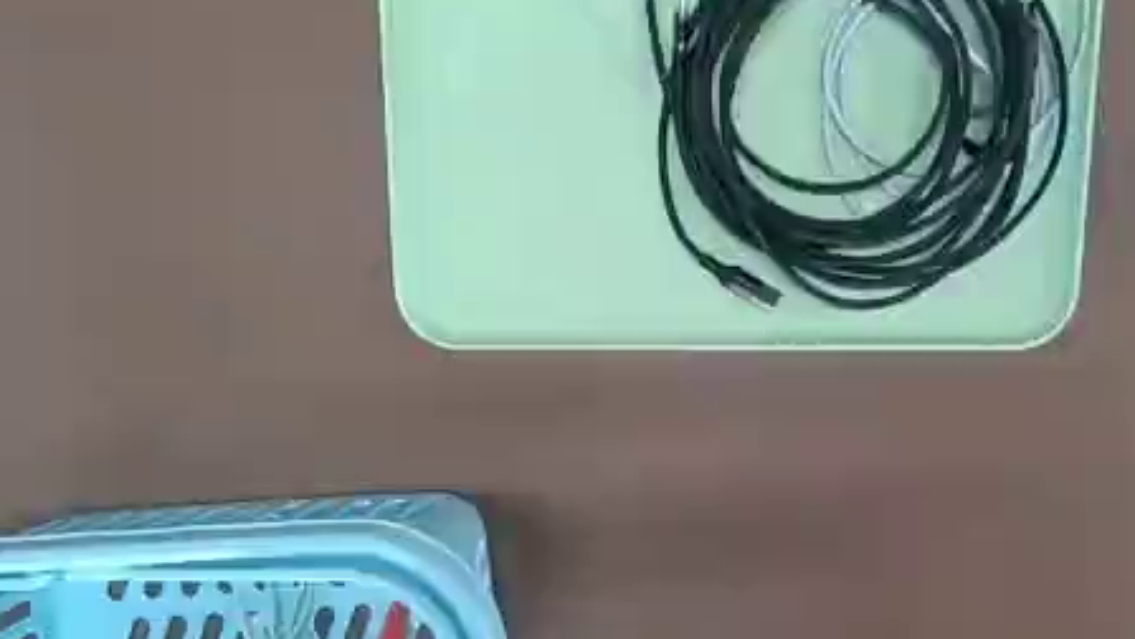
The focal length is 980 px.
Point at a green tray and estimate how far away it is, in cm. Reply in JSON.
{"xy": [518, 163], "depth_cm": 52.9}
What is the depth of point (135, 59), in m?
0.512
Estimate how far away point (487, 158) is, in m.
0.528
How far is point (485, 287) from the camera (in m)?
0.542
